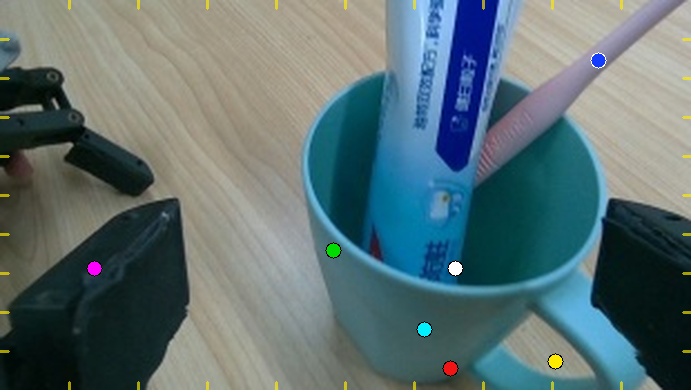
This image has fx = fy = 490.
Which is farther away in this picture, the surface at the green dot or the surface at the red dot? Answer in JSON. {"estimate": "surface at the red dot"}
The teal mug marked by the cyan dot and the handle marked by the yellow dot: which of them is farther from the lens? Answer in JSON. {"estimate": "handle"}
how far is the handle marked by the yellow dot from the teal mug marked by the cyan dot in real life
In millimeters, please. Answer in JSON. {"estimate_mm": 96}
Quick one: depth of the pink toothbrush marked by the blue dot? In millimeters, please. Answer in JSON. {"estimate_mm": 137}
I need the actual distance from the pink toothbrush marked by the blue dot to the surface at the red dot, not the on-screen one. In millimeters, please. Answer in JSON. {"estimate_mm": 115}
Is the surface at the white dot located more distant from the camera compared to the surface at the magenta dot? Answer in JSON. {"estimate": true}
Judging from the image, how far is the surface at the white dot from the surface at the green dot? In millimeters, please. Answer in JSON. {"estimate_mm": 46}
